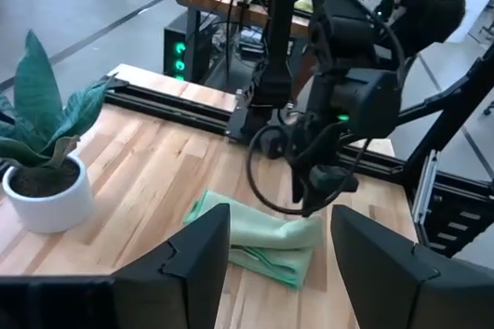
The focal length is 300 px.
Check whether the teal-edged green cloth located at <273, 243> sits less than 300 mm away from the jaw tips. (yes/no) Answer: no
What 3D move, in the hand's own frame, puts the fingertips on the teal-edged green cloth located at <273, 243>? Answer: right: 13 mm, then down: 229 mm, then forward: 326 mm
